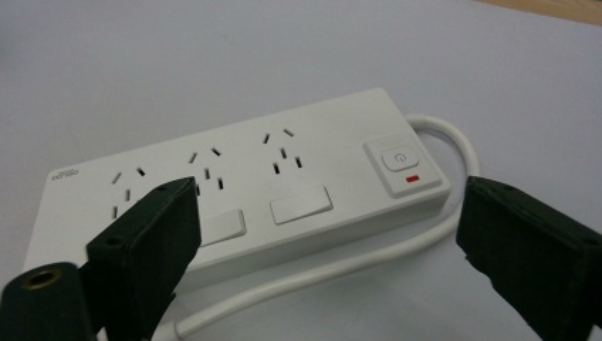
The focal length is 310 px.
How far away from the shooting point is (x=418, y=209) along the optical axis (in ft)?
0.53

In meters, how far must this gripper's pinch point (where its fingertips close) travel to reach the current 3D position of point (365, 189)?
0.05

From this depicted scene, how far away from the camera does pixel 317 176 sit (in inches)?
6.53

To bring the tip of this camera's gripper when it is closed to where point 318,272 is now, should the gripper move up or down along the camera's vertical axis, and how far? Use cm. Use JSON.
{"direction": "down", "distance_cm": 3.9}

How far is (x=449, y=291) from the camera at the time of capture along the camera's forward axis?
14.9 centimetres

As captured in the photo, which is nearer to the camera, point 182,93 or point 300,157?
point 300,157

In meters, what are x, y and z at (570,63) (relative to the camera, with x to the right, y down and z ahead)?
(0.215, -0.085, 0.244)

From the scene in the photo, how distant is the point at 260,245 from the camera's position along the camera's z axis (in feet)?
0.48

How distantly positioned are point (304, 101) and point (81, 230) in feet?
0.54

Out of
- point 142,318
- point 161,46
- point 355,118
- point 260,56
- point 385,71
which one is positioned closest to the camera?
point 142,318

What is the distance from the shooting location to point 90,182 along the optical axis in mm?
175

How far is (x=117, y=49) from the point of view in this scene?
0.31m

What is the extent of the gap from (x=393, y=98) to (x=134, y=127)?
20.0 cm

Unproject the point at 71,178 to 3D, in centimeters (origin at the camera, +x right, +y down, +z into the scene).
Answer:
(-13.3, 0.5, 17.8)

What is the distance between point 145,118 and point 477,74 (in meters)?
0.27

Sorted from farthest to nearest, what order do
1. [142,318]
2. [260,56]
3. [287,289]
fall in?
[260,56], [287,289], [142,318]

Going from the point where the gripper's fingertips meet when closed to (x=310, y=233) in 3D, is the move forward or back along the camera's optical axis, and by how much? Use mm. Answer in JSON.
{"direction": "forward", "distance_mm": 36}

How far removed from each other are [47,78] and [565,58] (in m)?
0.45

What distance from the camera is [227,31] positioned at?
310 millimetres

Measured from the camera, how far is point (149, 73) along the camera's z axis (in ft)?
0.91

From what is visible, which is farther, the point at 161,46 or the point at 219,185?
the point at 161,46

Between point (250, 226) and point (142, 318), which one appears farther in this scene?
point (250, 226)

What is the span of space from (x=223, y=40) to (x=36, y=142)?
17.8 centimetres

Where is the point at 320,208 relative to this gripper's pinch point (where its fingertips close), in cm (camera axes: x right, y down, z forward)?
(0.1, 1.2, 4.1)

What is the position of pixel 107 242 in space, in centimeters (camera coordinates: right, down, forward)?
(-4.0, 1.5, 6.4)

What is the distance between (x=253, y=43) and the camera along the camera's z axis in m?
0.29

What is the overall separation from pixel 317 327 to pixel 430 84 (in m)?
0.20
